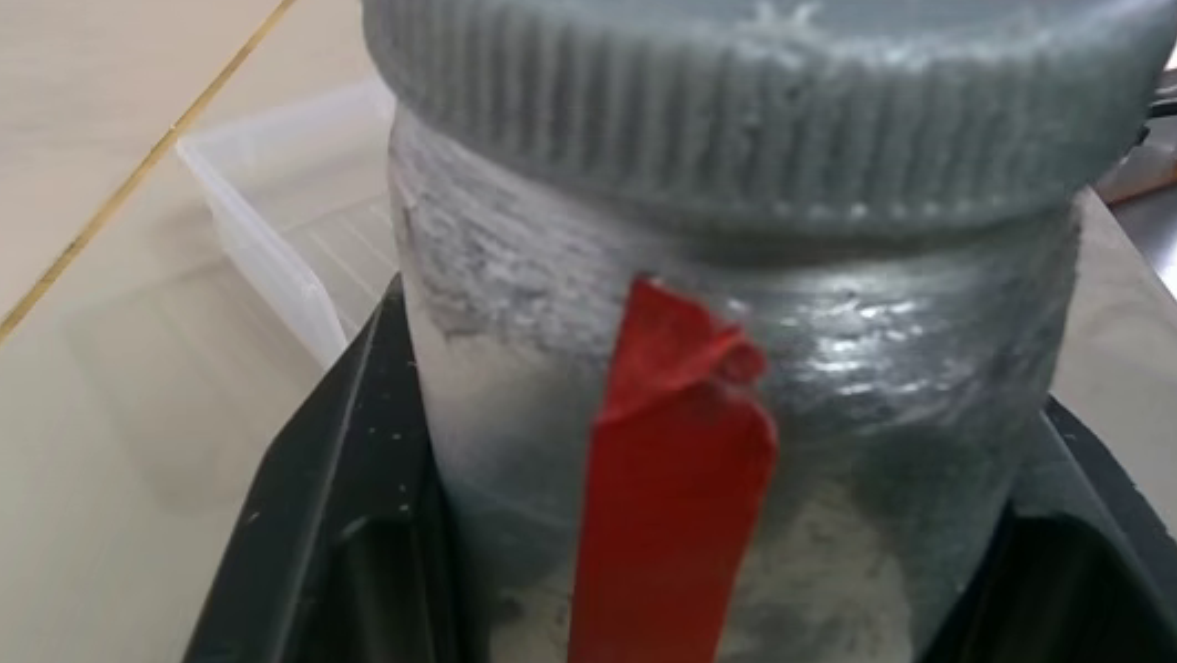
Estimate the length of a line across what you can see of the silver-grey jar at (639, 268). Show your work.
True size ≈ 4.6 cm
Edges: (401, 262), (1070, 281)
Size in pixels = √((1070 - 401)² + (281 - 262)²) = 669 px
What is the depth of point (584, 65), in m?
0.05
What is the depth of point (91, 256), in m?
0.31
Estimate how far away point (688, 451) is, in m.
0.06
